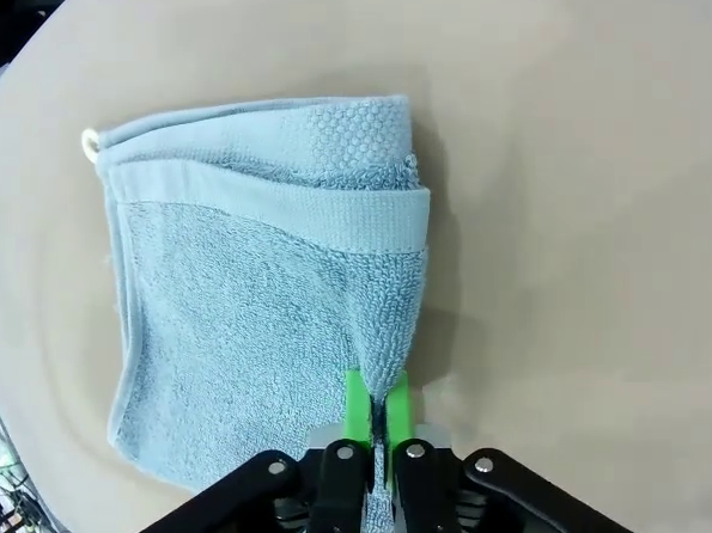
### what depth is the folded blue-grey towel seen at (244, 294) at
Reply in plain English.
It's about 16.2 cm away.

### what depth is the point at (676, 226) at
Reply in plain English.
It's about 11.2 cm away.

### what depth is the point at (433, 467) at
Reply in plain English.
It's about 9.4 cm away.

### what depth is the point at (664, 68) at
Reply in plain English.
It's about 10.1 cm away.

